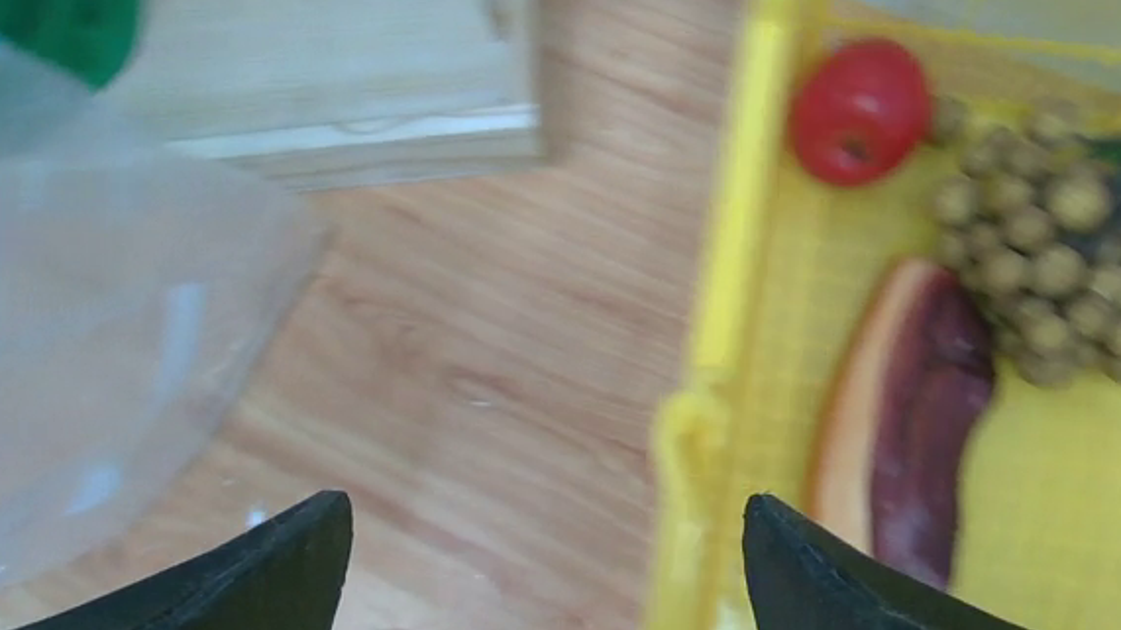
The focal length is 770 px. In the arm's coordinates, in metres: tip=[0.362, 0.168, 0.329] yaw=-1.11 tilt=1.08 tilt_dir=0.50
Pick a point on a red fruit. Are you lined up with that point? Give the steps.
Red fruit: at (860, 114)
Going straight down, the gripper lands at: (605, 555)
Error right in the picture: about 0.144 m
Error up in the picture: about 0.234 m
Picture right, in the arm's axes = (cos(yaw), sin(yaw)) = (cos(-1.11), sin(-1.11)) = (0.445, -0.896)
Picture up, in the arm's axes = (-sin(yaw), cos(yaw)) = (0.896, 0.445)
Move = error right * picture right + error up * picture up = 0.144 * (0.445, -0.896) + 0.234 * (0.896, 0.445) = (0.274, -0.025) m
New position = tip + move = (0.362, 0.168) + (0.274, -0.025) = (0.636, 0.143) m
Length of the move = sqrt(0.274^2 + (-0.025)^2) = 0.275 m
Lined up (within 0.02 m)? 0.275 >= 0.02, so no
